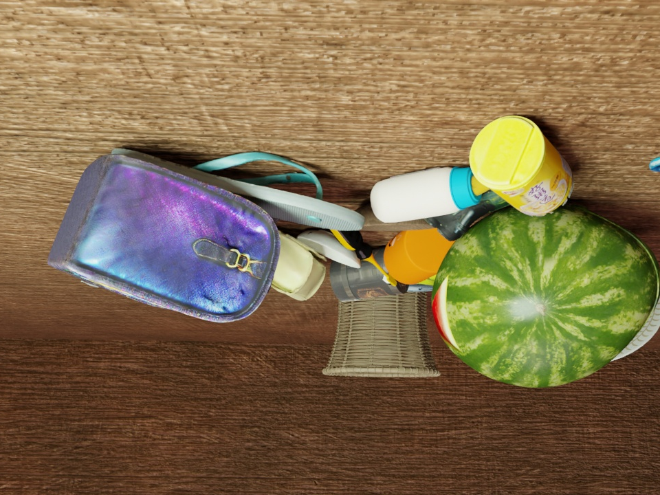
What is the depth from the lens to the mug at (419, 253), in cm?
89.4
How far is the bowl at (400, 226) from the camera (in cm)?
78.1
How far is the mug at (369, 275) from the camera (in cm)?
103.6
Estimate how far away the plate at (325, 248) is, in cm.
92.9
